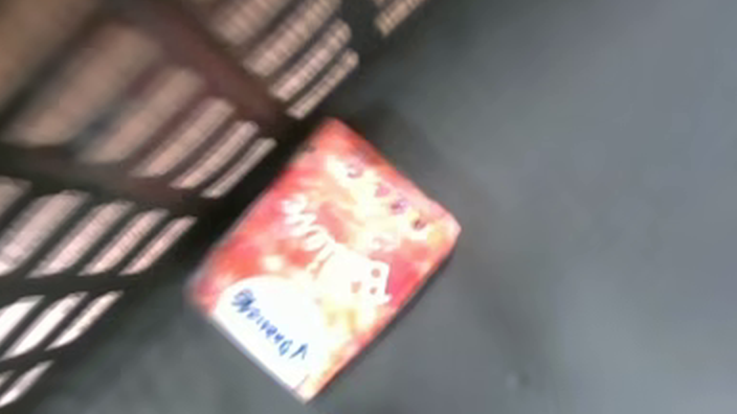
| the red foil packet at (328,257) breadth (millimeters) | 73 |
